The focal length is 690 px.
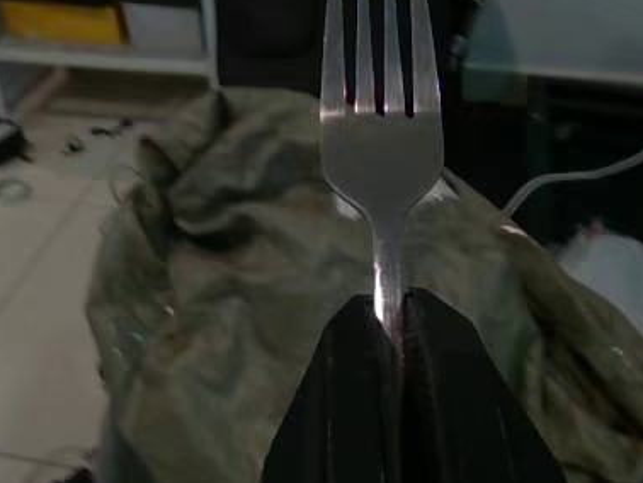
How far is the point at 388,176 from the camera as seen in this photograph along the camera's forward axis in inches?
4.80

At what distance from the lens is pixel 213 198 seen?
2.156ft

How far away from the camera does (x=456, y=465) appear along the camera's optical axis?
69 millimetres

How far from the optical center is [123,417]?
589 millimetres

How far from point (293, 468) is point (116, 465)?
66.3cm

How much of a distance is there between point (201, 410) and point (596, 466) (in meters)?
0.32

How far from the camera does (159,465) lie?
1.841 ft

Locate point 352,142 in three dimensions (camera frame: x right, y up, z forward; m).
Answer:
(0.006, 0.018, 0.127)

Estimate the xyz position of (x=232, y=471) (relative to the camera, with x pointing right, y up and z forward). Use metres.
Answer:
(-0.070, -0.179, 0.536)

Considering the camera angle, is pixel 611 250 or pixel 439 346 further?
pixel 611 250

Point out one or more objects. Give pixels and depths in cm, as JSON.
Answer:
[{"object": "silver fork", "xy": [383, 152], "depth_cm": 12.4}]

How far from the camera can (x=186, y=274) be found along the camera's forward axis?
632mm

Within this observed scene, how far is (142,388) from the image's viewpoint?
0.58 meters

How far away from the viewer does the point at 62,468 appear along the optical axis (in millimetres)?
993

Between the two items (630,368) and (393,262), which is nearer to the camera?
(393,262)

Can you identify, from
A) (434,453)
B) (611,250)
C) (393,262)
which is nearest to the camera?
(434,453)

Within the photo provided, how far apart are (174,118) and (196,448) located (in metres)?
0.33
